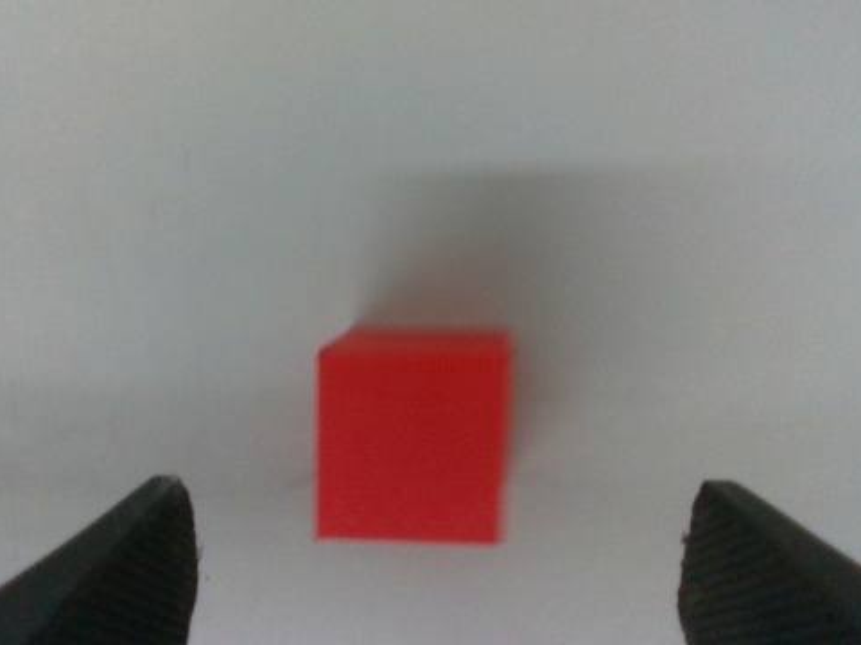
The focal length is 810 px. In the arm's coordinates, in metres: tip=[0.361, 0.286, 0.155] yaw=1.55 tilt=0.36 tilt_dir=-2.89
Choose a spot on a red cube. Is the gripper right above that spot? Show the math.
Red cube: at (415, 384)
Spot straight below the gripper: (447, 467)
Error right in the picture ≈ -0.007 m
Error up in the picture ≈ 0.019 m
Picture right, in the arm's axes = (cos(yaw), sin(yaw)) = (cos(1.55), sin(1.55)) = (0.021, 1.000)
Picture up, in the arm's axes = (-sin(yaw), cos(yaw)) = (-1.000, 0.021)
Move = error right · picture right + error up · picture up = -0.007 · (0.021, 1.000) + 0.019 · (-1.000, 0.021) = (-0.019, -0.007) m
New position = tip + move = (0.361, 0.286) + (-0.019, -0.007) = (0.342, 0.279) m
Length of the move = √((-0.019)² + (-0.007)²) = 0.02025 m
Lined up (within 0.02 m)? 0.02025 ≥ 0.02, so no
